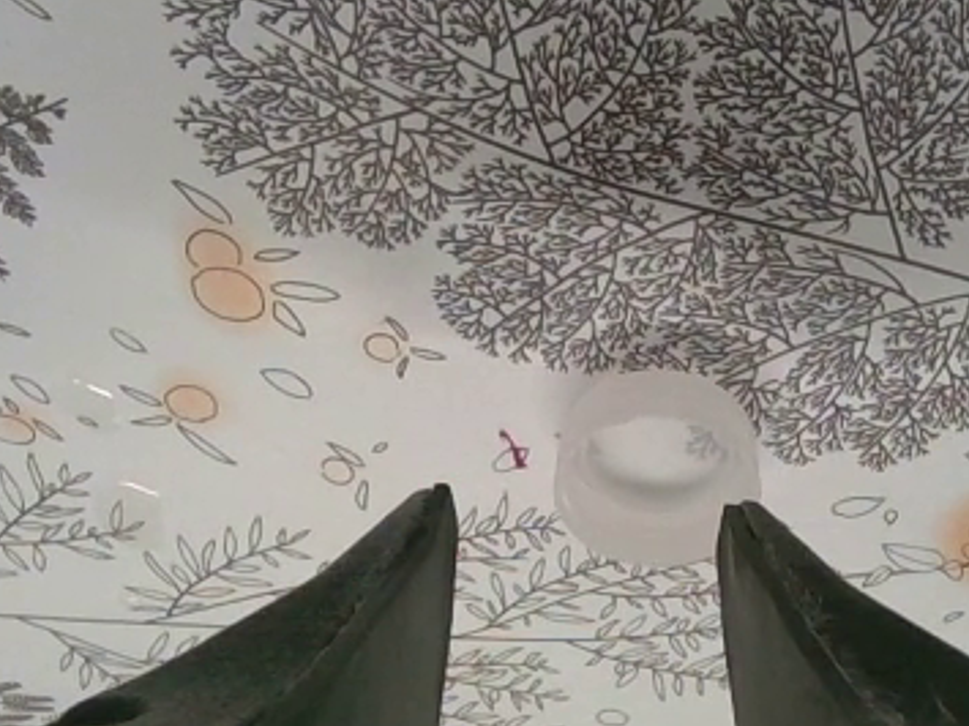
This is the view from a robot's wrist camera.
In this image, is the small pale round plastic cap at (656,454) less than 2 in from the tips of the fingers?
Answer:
yep
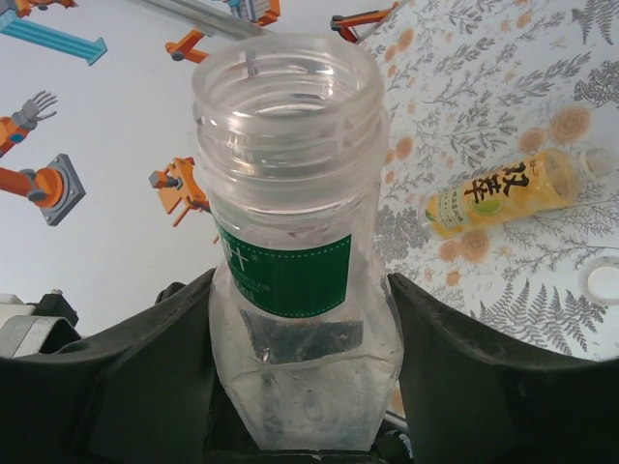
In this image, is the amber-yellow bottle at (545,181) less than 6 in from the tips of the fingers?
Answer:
nope
